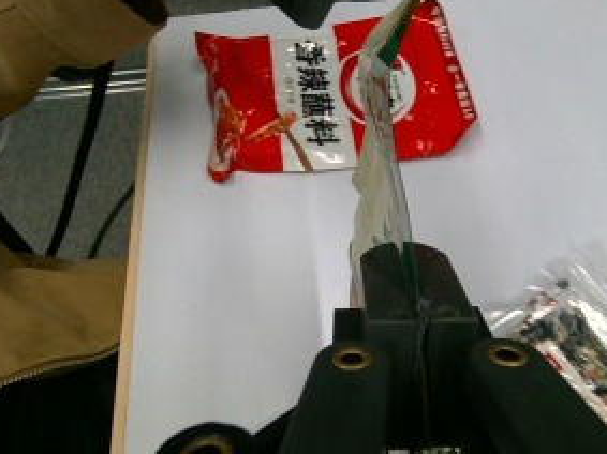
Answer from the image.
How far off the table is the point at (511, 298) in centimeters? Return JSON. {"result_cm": 0.0}
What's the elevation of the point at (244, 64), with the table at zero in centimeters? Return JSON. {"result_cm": 2.1}
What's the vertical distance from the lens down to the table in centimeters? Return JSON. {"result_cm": 30.4}
